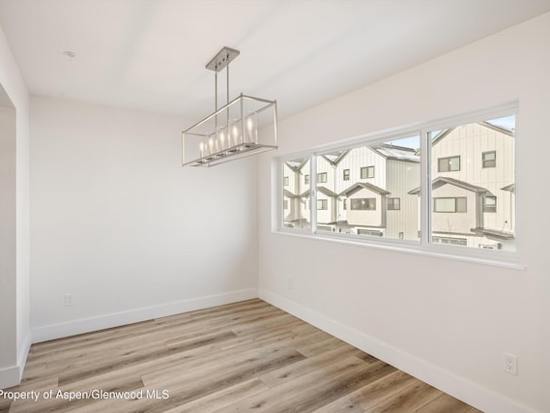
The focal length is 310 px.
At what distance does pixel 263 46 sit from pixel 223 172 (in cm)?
236

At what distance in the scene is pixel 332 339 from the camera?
3.28m

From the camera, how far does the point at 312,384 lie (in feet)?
8.14

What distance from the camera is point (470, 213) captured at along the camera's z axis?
2.42 m

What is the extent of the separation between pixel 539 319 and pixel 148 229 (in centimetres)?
375

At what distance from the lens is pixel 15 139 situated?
2.46 m

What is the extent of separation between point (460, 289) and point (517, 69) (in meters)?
1.54

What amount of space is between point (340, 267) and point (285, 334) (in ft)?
3.17

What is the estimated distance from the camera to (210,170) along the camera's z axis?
14.0 feet

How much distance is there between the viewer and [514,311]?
6.73 feet

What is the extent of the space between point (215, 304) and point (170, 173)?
74.7 inches

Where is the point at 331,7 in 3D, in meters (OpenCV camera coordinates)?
(0.32, -1.15, 1.79)

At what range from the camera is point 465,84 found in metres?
2.28

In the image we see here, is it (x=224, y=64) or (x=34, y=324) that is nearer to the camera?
(x=224, y=64)

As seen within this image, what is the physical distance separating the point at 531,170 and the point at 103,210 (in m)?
3.94

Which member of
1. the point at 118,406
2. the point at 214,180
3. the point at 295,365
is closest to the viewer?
the point at 118,406

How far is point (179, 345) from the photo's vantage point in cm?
312

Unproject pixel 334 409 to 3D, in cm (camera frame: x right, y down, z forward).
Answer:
(42, 143, 219)

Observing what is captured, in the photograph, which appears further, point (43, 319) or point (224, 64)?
point (43, 319)

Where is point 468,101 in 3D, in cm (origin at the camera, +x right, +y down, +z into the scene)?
(140, -76, 227)

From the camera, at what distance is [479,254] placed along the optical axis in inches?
91.2

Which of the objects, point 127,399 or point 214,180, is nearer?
point 127,399

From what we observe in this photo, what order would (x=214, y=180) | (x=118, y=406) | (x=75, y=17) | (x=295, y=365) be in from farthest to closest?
(x=214, y=180), (x=295, y=365), (x=118, y=406), (x=75, y=17)
